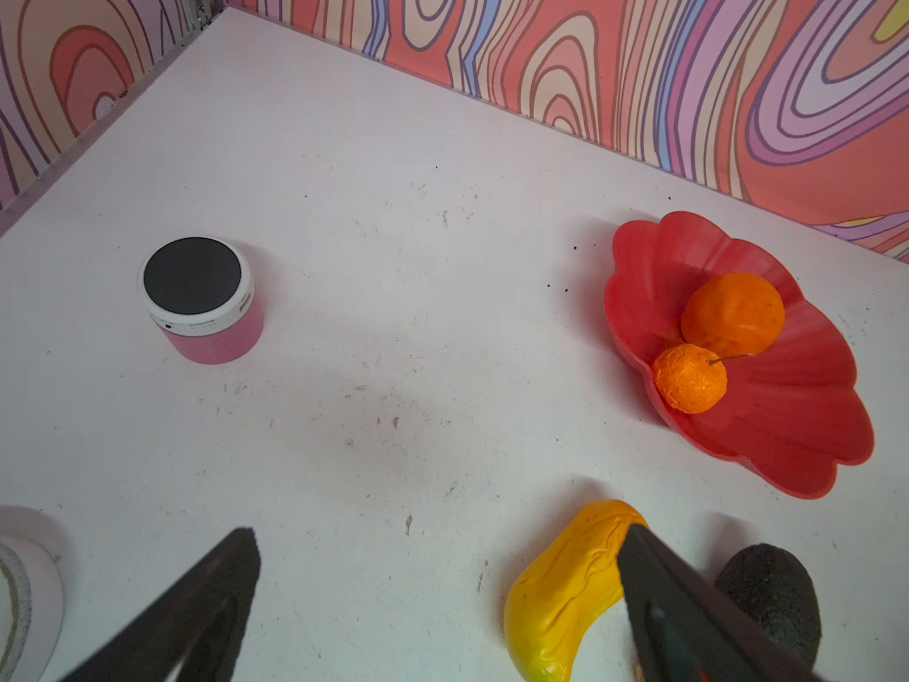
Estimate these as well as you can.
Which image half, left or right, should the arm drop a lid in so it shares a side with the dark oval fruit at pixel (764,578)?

right

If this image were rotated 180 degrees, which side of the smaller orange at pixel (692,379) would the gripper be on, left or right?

right

